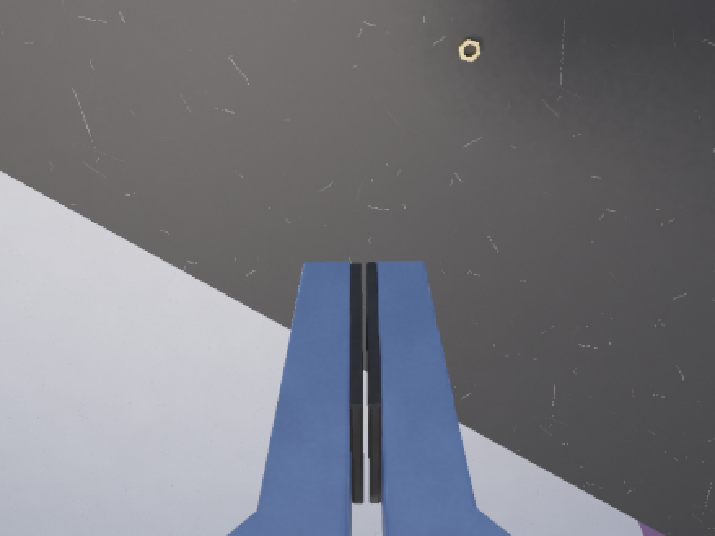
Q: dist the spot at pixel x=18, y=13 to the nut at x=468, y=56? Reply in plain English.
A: About 21.5 centimetres, straight-line.
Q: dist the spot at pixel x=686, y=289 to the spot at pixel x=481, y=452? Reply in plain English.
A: About 126.0 centimetres, straight-line.
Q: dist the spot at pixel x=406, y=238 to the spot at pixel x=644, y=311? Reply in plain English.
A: About 16.2 centimetres, straight-line.
